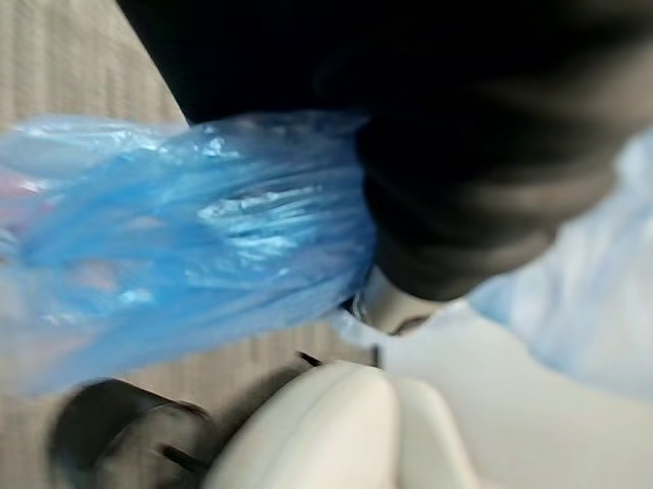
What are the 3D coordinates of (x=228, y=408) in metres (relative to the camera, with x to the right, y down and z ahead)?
(-0.280, 0.386, 0.850)

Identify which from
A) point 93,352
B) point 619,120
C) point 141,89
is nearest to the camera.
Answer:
point 619,120

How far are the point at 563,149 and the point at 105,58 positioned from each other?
2.497 ft

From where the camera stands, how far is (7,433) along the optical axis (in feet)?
1.570

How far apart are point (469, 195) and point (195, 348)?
0.099 m

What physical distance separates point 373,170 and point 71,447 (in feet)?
2.272

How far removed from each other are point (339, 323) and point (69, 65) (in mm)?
689

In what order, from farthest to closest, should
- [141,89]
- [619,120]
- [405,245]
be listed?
[141,89] → [405,245] → [619,120]

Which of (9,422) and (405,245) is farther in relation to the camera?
(9,422)

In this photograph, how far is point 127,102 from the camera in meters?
0.599

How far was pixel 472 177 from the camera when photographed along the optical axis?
0.056m

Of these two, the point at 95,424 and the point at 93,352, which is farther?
the point at 95,424

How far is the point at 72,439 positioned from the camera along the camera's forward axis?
20.21 inches

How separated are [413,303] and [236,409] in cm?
90.8

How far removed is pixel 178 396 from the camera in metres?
0.735

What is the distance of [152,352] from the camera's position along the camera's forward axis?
0.360 ft

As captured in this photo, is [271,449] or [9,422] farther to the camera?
[271,449]

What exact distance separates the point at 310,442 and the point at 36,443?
483mm

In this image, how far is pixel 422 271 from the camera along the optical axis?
0.275 feet

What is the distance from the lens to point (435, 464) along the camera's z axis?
96.6 cm

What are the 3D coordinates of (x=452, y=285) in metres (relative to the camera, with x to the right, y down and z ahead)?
(0.032, 0.006, 0.087)

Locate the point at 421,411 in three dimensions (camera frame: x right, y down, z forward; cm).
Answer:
(27.7, 46.5, 100.2)

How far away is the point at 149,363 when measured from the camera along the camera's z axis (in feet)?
0.376
